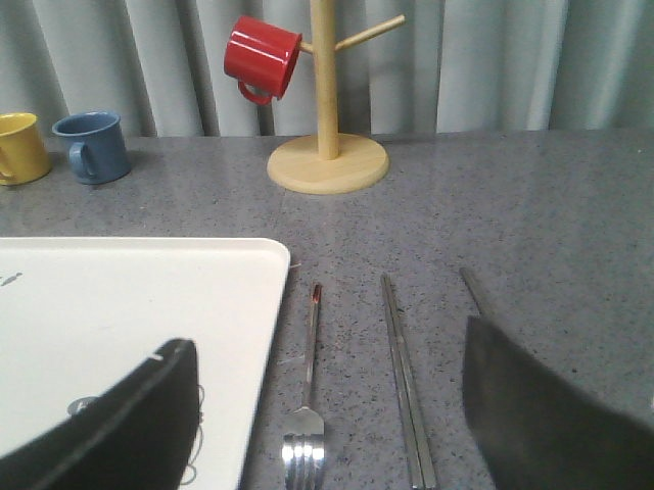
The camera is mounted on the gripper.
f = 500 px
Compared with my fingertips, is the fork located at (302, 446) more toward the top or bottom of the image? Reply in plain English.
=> The fork located at (302, 446) is nearer the bottom of the image than the fingertips.
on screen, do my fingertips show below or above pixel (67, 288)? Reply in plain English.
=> The fingertips appear below pixel (67, 288) in the camera image.
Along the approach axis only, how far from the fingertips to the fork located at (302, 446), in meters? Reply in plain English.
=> The forward distance from the fingertips along the tool axis to the fork located at (302, 446) is 0.139 m.
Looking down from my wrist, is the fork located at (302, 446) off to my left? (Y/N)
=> Y.
